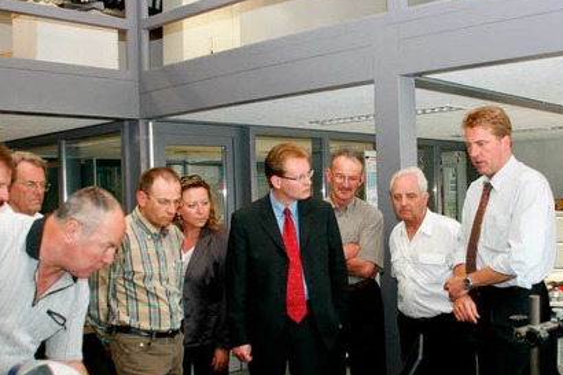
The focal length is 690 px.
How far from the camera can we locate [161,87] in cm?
443

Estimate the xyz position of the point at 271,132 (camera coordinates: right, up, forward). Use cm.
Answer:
(-8, 44, 558)

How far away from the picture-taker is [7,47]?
20.9 feet

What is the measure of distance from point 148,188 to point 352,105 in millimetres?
1814

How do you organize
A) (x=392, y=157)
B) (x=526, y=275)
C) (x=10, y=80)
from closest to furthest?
1. (x=526, y=275)
2. (x=392, y=157)
3. (x=10, y=80)

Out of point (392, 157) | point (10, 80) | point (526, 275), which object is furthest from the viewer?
point (10, 80)

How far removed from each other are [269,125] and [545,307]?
3.22m

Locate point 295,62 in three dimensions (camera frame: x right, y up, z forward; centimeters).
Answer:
(8, 65, 361)

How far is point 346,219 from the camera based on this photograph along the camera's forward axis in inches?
135

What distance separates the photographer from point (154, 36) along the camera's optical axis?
6316 mm

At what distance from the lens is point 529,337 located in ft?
4.63

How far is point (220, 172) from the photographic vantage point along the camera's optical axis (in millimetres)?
5379

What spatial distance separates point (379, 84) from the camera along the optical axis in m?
3.22

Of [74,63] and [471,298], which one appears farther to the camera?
[74,63]

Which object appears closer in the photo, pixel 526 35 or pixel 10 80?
pixel 526 35

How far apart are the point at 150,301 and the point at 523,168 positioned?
64.4 inches

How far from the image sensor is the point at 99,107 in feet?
14.4

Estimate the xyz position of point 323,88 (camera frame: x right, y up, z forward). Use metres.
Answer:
(0.21, 0.50, 3.48)

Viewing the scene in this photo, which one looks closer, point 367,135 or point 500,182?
point 500,182

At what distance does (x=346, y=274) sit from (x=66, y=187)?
332 cm

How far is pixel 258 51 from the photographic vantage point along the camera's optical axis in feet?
12.5

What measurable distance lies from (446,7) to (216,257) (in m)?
1.59

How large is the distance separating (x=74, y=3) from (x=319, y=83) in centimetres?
201
